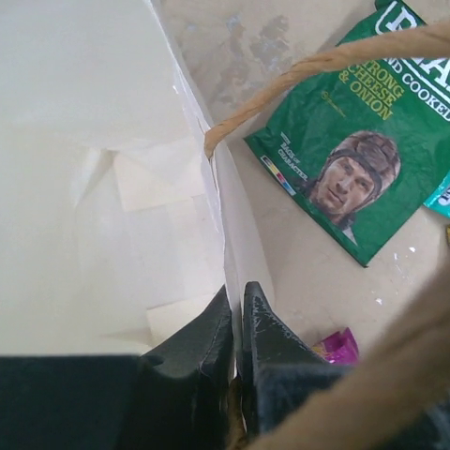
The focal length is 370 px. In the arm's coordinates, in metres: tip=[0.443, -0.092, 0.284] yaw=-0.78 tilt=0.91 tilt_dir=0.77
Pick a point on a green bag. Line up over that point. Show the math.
Green bag: pixel (362, 141)
Going straight down, the gripper lands at: (246, 268)
Error right in the image: about 0.129 m
Error up in the image: about 0.142 m
Image right, in the arm's axes = (cos(yaw), sin(yaw)) = (cos(-0.78), sin(-0.78)) = (0.711, -0.703)
Image up, in the arm's axes = (-sin(yaw), cos(yaw)) = (0.703, 0.711)
Move = error right * image right + error up * image up = 0.129 * (0.711, -0.703) + 0.142 * (0.703, 0.711) = (0.192, 0.010) m
New position = tip + move = (0.443, -0.092) + (0.192, 0.010) = (0.635, -0.082) m
Length of the move = sqrt(0.192^2 + 0.010^2) = 0.192 m
Already lined up (within 0.02 m)? 0.192 >= 0.02, so no
